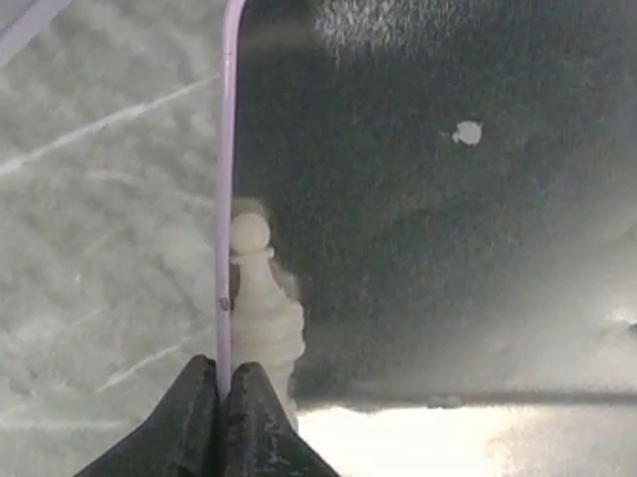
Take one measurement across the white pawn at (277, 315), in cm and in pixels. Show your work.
True size ~ 1.5 cm
Opposite edges: (233, 317), (303, 314)
Size in pixels = sqrt((303 - 233)**2 + (317 - 314)**2) = 70 px
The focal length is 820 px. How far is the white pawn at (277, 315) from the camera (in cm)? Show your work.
Depth = focal length * true size / size in pixels = 820 * 1.5 / 70 = 17.6 cm
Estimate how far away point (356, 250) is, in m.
0.17
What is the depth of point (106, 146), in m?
0.26
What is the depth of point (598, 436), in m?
0.18
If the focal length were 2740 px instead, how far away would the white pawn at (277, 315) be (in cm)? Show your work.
Depth = focal length * true size / size in pixels = 2740 * 1.5 / 70 = 58.7 cm
